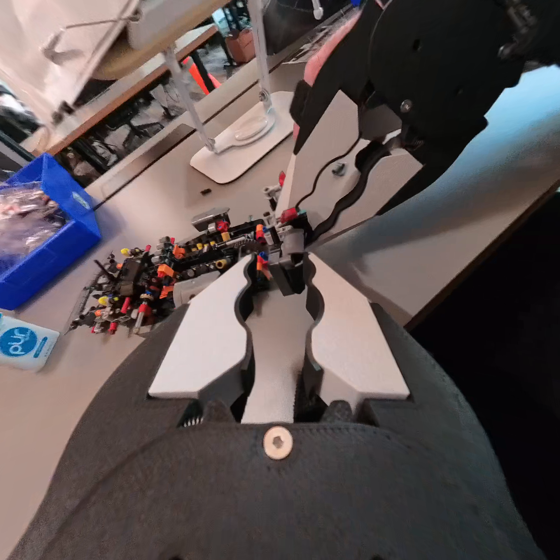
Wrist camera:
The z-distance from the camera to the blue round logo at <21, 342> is 10.7 in.
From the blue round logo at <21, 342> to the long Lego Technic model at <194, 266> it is 9.3 in.
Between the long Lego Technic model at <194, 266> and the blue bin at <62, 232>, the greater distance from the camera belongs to the blue bin.
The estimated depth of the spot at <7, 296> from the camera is 14.5 in.
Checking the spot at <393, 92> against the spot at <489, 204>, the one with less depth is the spot at <393, 92>.
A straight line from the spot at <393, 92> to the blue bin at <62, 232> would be 18.2 in long.
